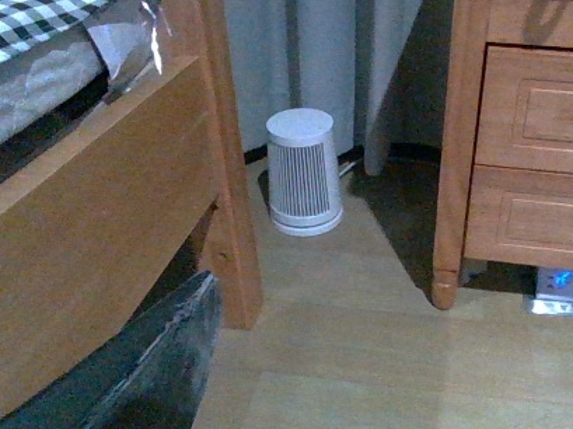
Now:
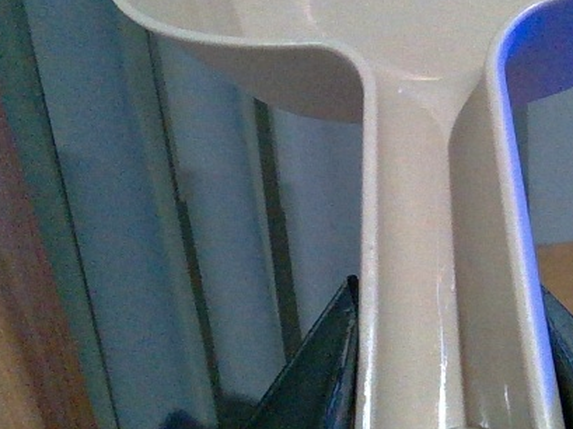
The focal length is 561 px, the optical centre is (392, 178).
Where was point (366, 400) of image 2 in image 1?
moved
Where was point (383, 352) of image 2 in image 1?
moved
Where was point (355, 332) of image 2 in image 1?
on the gripper
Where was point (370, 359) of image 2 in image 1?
moved
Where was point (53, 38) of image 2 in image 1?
out of view
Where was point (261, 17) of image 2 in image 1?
out of view
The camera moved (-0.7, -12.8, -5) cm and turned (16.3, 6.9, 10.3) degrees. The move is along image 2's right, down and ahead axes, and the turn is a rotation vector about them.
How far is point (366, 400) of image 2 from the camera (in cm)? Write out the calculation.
In image 1: it moved, so can't triangulate
Depth ≈ 7.5 cm
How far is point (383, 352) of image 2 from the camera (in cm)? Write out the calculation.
In image 1: it moved, so can't triangulate
Depth ≈ 8.0 cm
